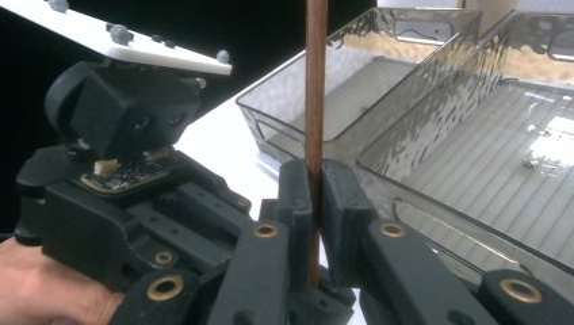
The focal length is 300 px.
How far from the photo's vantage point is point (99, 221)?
0.100 metres

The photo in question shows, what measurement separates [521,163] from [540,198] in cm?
4.0

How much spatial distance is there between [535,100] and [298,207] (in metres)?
0.363

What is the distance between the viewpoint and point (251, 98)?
1.161 ft

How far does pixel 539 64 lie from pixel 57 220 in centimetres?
42.8

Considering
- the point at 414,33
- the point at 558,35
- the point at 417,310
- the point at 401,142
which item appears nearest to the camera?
the point at 417,310

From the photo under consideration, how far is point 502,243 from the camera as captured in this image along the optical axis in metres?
0.150

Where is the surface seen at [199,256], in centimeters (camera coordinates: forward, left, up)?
(10.4, 3.1, -3.3)

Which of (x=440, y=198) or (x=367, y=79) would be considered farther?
(x=367, y=79)

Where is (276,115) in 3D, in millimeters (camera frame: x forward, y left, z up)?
(387, 13, 61)

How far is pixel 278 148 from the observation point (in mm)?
327

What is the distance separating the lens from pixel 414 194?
0.182 metres

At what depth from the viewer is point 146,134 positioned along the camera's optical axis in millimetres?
129

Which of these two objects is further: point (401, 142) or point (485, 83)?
point (485, 83)

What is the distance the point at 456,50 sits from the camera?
1.038 ft

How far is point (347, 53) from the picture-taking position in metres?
0.429

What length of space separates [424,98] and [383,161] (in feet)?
0.211
